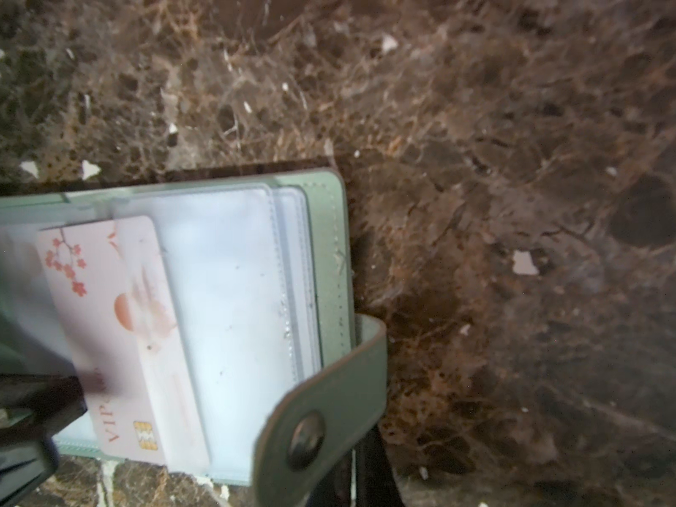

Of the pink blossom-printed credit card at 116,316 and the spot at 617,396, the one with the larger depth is the pink blossom-printed credit card at 116,316.
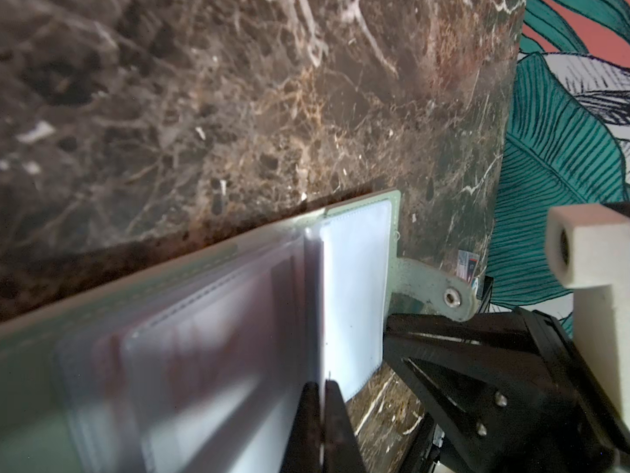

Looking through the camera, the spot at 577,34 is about 39.3cm away.
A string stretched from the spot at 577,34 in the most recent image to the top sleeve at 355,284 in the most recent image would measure 51.1cm.
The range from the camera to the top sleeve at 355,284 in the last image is 14.3cm.
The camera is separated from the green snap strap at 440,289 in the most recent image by 15.7cm.
